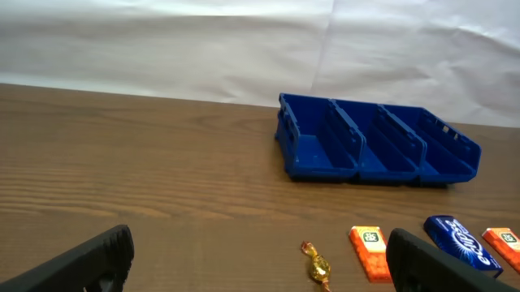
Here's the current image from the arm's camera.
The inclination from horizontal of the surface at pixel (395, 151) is 86°.
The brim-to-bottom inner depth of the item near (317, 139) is 77 mm.
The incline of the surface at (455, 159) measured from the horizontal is 83°.
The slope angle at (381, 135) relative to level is 86°.
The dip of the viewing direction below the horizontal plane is 32°.
